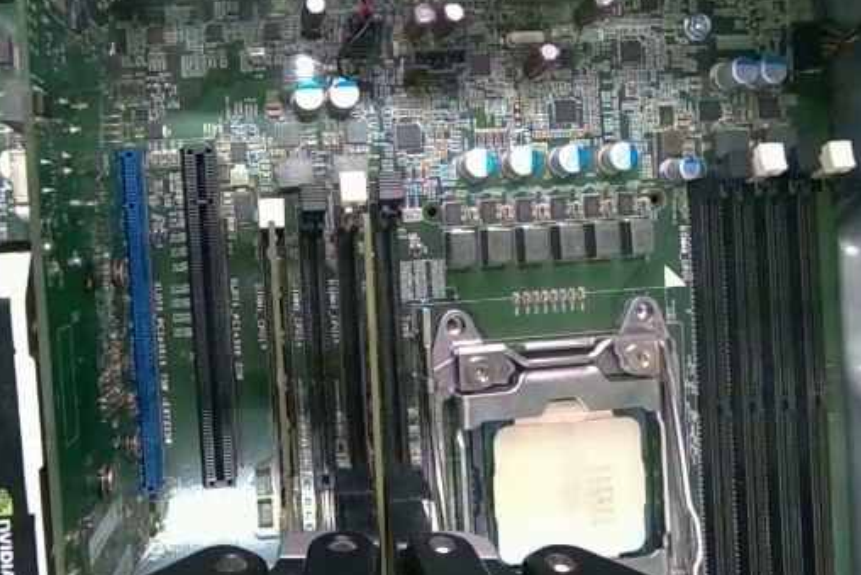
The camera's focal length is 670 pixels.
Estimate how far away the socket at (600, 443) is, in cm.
19.7
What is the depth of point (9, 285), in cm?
11.6
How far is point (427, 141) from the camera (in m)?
0.188
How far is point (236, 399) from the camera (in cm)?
18.4
